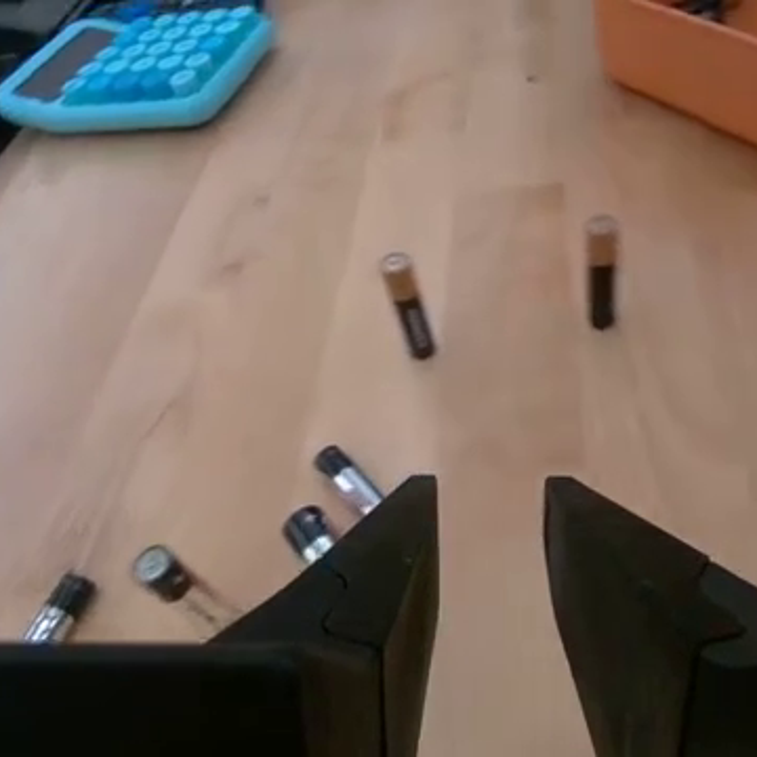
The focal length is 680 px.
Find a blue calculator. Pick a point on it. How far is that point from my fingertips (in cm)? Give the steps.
Where the fingertips would meet: at (503, 504), depth: about 11.0 cm
Blue calculator: at (152, 72), depth: about 39.6 cm
Ahead = object depth - fingertip depth = 39.6 - 11.0 = 28.6 cm
Right of the fingertips: about -17.9 cm
Down from the fingertips: about -20.3 cm
Distance = sqrt(ahead^2 + right^2 + down^2) = sqrt(28.6^2 + (-17.9)^2 + (-20.3)^2) = 39.4 cm
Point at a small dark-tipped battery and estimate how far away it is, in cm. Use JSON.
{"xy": [396, 266], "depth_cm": 22.0}
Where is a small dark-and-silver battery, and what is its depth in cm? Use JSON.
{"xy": [72, 591], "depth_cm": 20.8}
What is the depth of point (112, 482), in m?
0.242
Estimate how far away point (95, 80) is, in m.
0.403
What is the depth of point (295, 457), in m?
0.232
